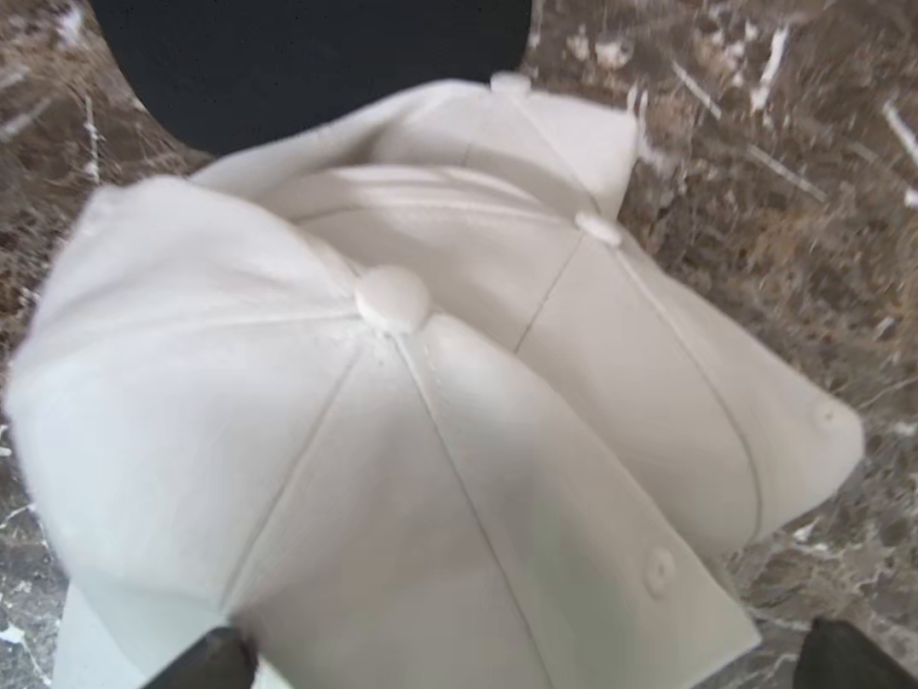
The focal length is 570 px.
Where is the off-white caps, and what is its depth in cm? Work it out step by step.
Pixel: (389, 387)
Edges: (18, 352), (715, 668)
Size in pixels = √((715 − 18)² + (668 − 352)²) = 765 px
Actual size ≈ 14.9 cm
Depth = focal length × actual size ÷ size in pixels = 570 × 14.9 ÷ 765 = 11.1 cm
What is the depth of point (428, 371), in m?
0.106
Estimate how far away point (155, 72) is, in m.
0.218
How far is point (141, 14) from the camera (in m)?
0.217
